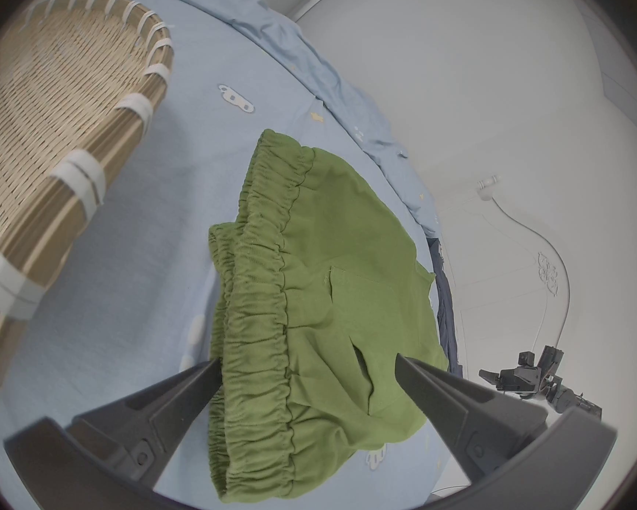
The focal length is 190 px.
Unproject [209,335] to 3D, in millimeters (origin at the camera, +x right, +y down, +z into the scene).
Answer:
(-59, 44, 89)

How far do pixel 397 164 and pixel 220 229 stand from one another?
626 mm

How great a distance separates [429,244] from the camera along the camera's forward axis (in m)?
0.72

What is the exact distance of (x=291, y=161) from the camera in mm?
99

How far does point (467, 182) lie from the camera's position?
1130 millimetres

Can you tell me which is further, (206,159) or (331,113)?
(331,113)

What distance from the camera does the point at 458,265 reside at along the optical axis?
37.98 inches

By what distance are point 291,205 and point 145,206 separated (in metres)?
0.09

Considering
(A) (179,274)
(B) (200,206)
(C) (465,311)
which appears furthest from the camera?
(C) (465,311)

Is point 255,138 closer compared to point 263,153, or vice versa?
point 263,153

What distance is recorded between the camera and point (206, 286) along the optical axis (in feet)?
0.32

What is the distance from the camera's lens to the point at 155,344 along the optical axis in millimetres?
68

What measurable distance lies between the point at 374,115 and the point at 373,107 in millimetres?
63

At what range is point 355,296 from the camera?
0.571ft

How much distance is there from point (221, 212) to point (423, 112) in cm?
170.8

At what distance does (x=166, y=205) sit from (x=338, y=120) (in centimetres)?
46.5

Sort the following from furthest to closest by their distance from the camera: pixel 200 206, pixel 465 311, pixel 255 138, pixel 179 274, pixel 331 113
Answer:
pixel 465 311 → pixel 331 113 → pixel 255 138 → pixel 200 206 → pixel 179 274

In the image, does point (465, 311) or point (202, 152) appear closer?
point (202, 152)

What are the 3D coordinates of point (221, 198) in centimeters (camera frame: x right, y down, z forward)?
(-6.8, -4.1, 12.4)

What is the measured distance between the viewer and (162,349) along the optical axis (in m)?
0.07

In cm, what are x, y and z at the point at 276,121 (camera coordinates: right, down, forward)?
(-5.1, -17.0, 21.2)

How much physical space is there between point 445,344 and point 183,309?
66.4 centimetres

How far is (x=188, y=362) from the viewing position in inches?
2.99
